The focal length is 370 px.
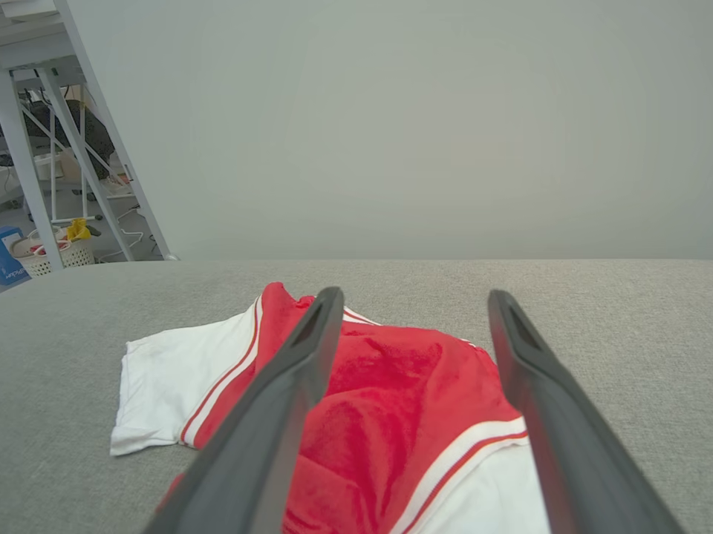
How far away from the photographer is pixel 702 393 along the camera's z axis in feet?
0.709

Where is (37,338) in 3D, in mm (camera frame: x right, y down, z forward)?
(-335, 76, 416)

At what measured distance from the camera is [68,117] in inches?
52.50

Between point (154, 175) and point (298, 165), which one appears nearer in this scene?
point (298, 165)

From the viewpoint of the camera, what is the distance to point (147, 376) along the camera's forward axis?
32.0 cm

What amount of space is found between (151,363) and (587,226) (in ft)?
2.028

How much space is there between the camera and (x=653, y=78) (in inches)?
17.28

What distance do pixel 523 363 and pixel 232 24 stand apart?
2.282 ft

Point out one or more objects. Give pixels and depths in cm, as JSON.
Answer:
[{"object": "garment", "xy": [403, 394], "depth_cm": 23.7}]

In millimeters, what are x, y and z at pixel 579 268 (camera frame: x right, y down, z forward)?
(258, 2, 393)

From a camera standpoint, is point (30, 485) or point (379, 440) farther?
point (30, 485)

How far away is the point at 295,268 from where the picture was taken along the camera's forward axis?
48.5 centimetres

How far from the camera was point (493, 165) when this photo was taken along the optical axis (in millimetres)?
565

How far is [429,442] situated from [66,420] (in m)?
0.283

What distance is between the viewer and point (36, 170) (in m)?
1.108

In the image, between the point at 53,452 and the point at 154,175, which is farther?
the point at 154,175

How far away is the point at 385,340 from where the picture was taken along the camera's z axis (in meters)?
0.254

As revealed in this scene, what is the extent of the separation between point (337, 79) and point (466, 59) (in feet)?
0.658
